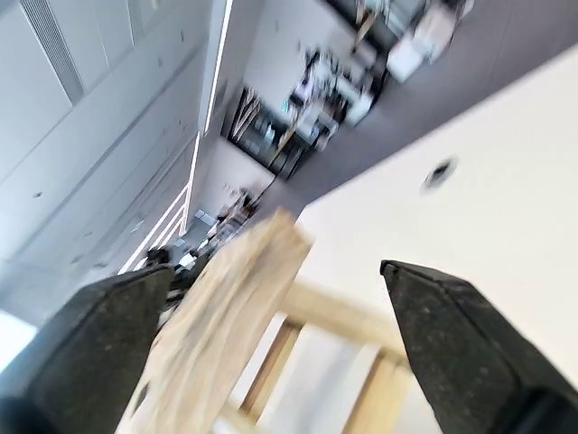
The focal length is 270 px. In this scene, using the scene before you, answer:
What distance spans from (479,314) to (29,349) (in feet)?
0.298

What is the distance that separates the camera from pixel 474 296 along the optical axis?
0.064m

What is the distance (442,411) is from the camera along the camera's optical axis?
0.067m

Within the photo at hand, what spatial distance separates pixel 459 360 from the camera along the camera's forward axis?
6.1cm

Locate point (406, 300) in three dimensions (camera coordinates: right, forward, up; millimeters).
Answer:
(37, 83, -19)

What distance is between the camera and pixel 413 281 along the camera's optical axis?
7.9cm

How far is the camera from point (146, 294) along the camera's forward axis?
0.269 feet

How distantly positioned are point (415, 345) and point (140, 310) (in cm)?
7.9

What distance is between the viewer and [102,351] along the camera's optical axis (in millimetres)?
63

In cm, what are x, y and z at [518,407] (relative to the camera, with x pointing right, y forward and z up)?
(4.1, 4.8, -3.0)

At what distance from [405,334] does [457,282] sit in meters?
0.024

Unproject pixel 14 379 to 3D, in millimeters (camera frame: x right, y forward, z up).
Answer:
(-46, 45, -24)

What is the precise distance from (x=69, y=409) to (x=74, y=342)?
0.013 meters

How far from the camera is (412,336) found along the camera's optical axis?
7.9cm

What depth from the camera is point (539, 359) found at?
0.050 meters

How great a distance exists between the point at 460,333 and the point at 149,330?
0.272 ft

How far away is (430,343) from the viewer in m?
0.071
